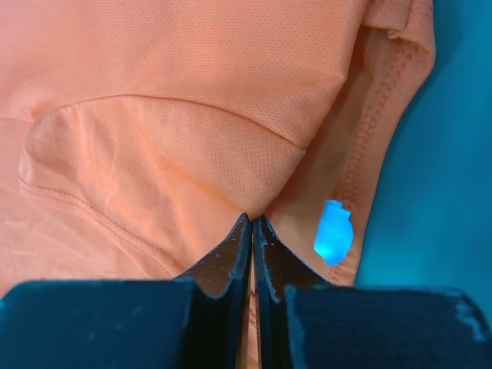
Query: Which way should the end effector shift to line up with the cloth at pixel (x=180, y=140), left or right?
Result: left
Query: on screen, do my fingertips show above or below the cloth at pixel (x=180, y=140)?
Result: below
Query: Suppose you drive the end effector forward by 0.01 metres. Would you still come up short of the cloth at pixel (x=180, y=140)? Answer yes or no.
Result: yes
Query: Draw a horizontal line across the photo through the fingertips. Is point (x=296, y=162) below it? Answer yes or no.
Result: no
